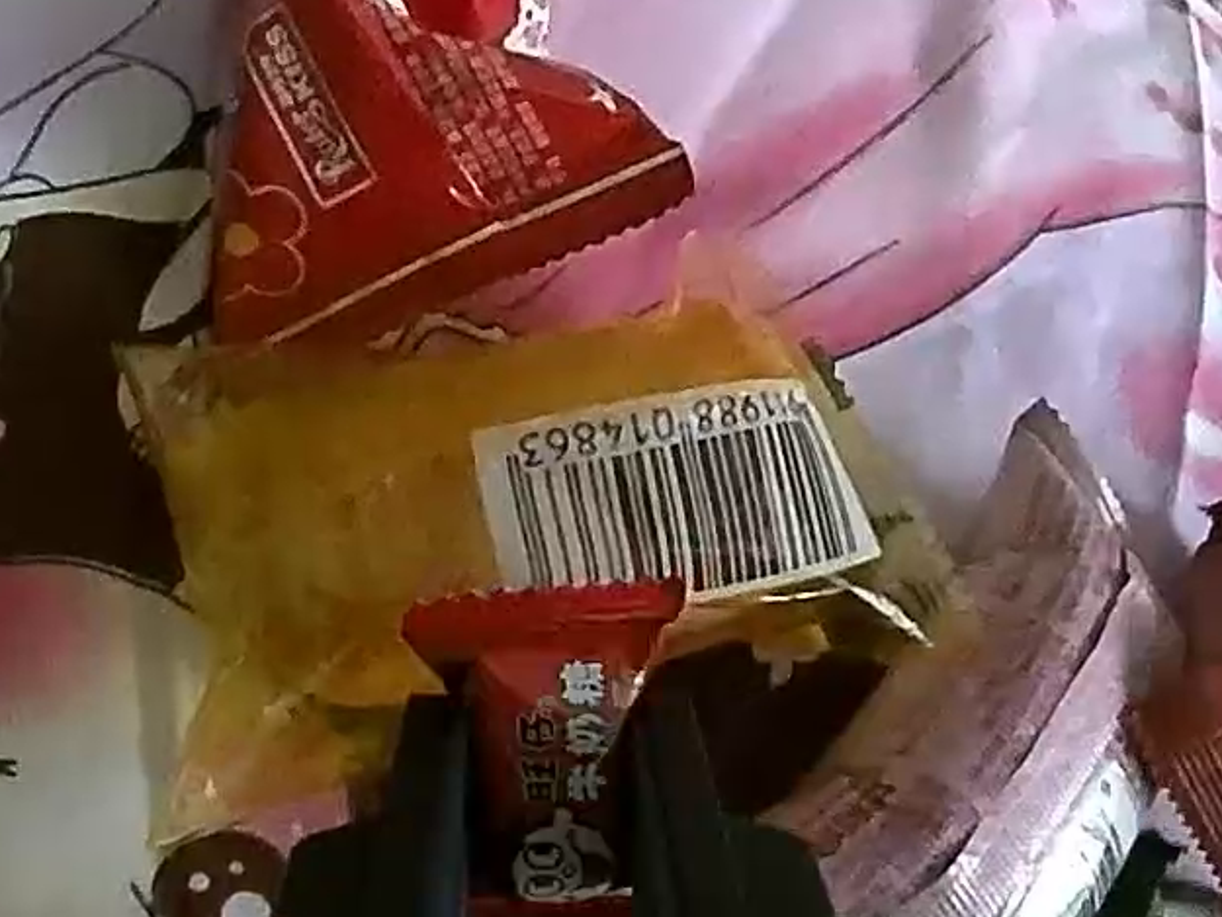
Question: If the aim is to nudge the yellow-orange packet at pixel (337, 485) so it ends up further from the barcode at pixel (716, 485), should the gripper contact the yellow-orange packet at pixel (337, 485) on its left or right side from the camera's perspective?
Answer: right

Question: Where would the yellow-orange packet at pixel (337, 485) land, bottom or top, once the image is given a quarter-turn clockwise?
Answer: top

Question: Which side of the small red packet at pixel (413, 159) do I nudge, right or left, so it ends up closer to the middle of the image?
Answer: left

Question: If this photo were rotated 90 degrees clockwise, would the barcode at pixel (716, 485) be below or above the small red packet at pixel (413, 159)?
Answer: below

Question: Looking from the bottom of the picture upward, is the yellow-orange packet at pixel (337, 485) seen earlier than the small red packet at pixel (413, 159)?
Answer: yes

